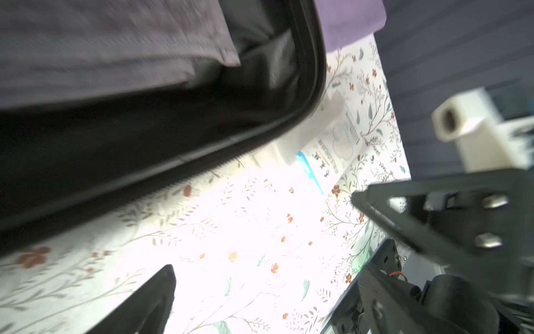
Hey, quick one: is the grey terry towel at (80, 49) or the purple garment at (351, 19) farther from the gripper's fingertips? the purple garment
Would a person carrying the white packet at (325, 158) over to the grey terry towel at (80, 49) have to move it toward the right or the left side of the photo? left
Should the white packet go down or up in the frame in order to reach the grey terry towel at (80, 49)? up
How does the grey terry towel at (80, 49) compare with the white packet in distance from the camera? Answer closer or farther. closer
